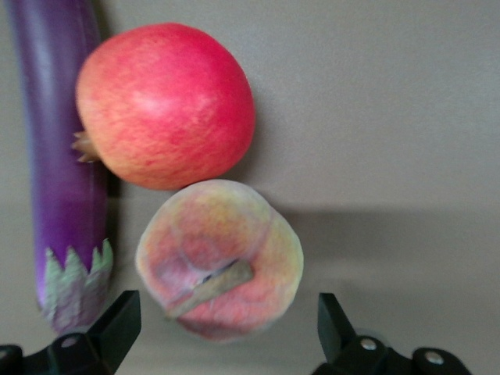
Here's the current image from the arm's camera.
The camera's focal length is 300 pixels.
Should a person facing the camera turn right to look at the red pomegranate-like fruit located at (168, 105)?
Yes
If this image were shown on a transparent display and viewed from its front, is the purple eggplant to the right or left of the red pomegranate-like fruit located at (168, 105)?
Left
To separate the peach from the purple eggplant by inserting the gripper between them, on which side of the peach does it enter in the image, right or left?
Left
